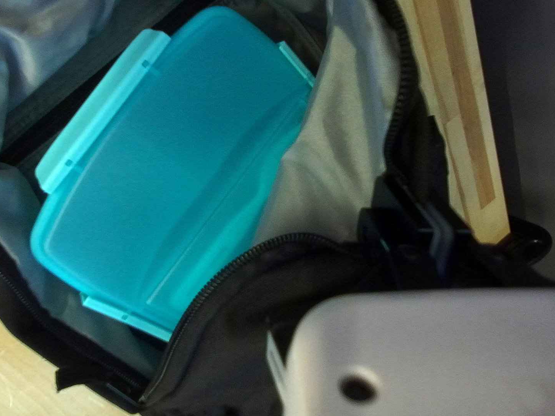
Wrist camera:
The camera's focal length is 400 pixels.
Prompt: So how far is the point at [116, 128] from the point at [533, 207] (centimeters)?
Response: Just about 75.5 centimeters.

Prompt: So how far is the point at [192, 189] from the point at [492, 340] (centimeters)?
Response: Just about 18.7 centimeters.

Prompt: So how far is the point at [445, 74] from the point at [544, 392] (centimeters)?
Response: Just about 43.9 centimeters.

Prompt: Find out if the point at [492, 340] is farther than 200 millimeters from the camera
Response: No

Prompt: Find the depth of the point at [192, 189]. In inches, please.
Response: 9.4 inches or so.

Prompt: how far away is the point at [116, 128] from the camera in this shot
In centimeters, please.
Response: Its depth is about 21.0 centimeters.

